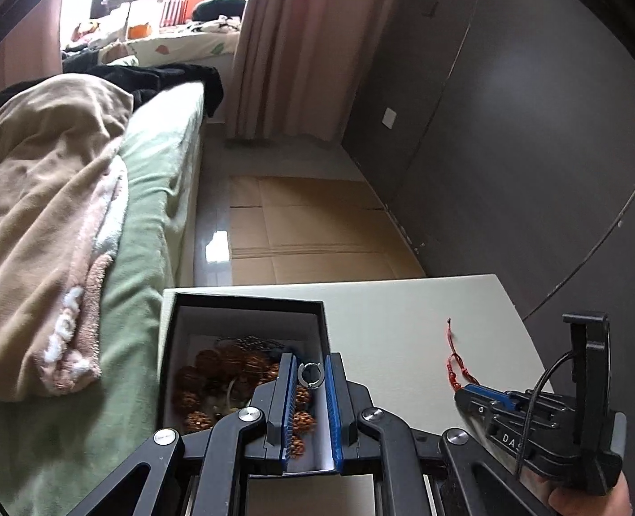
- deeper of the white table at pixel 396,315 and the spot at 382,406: The white table at pixel 396,315
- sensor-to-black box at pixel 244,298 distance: 18.2 cm
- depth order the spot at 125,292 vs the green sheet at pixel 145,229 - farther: The green sheet at pixel 145,229
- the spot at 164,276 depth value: 28.9 cm
